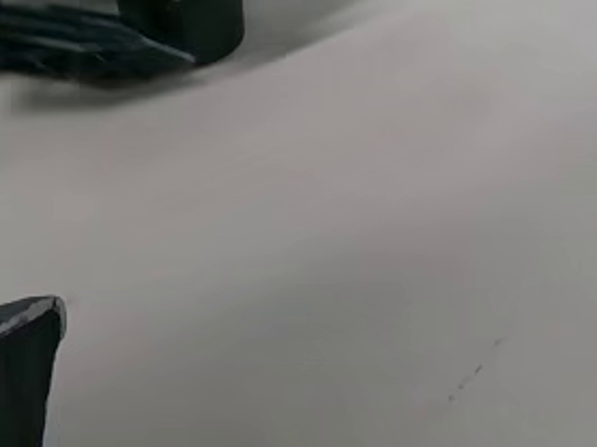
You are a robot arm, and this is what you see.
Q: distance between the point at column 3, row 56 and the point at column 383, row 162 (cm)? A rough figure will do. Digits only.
14
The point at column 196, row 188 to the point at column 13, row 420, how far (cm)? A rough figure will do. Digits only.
18
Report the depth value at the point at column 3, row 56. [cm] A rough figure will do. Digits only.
30
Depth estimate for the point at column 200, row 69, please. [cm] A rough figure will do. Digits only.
31
